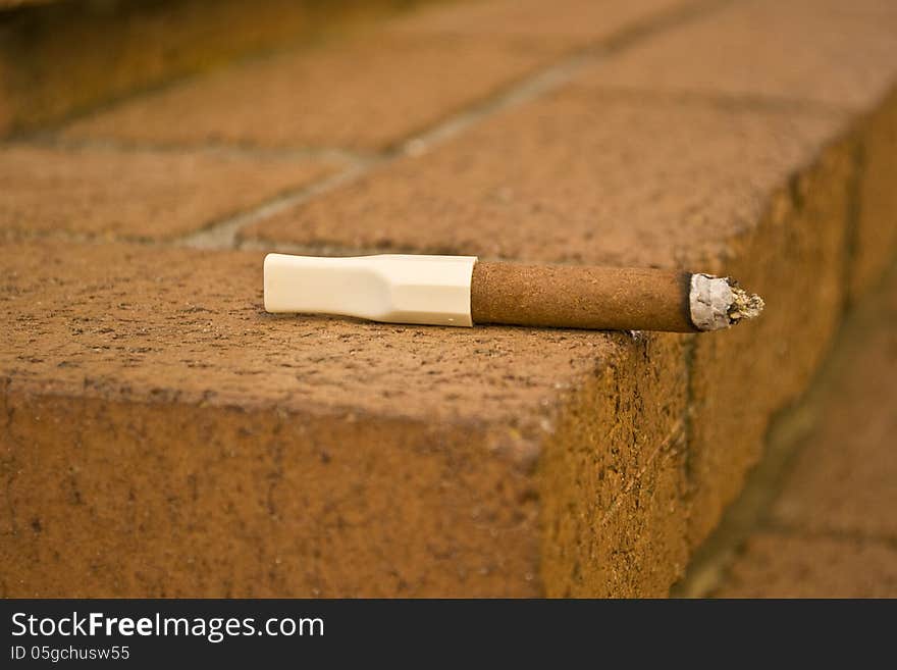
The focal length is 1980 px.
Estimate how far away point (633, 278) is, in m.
0.301
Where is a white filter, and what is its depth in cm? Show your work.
Pixel: (373, 287)
Edges: (265, 282), (469, 291)
Size in the image = sqrt((469 - 265)**2 + (291 - 282)**2) = 204 px
Physical size ~ 3.2 cm
Distance = focal length * physical size / size in the image = 1980 * 3.2 / 204 = 31.1 cm
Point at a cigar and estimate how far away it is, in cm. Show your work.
Pixel: (505, 295)
Edges: (264, 278), (761, 307)
Size in the image = sqrt((761 - 264)**2 + (307 - 278)**2) = 498 px
Physical size ~ 7.7 cm
Distance = focal length * physical size / size in the image = 1980 * 7.7 / 498 = 30.6 cm
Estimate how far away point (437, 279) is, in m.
0.308
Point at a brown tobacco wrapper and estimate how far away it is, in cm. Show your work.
Pixel: (582, 297)
Edges: (472, 291), (688, 303)
Size in the image = sqrt((688 - 472)**2 + (303 - 291)**2) = 216 px
Physical size ~ 3.3 cm
Distance = focal length * physical size / size in the image = 1980 * 3.3 / 216 = 30.2 cm
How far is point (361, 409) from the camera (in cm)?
27.9
